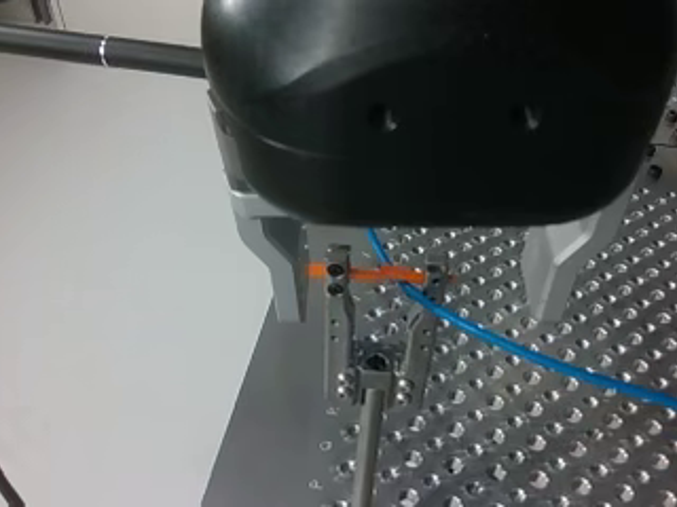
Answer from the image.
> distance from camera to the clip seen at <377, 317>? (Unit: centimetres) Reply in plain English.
From the viewpoint of this photo, the clip seen at <377, 317> is 37.2 centimetres away.
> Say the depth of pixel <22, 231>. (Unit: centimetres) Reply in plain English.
The depth of pixel <22, 231> is 134.9 centimetres.
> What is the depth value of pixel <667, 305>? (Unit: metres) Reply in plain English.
From the viewpoint of this photo, pixel <667, 305> is 0.385 metres away.
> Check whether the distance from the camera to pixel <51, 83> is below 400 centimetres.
yes
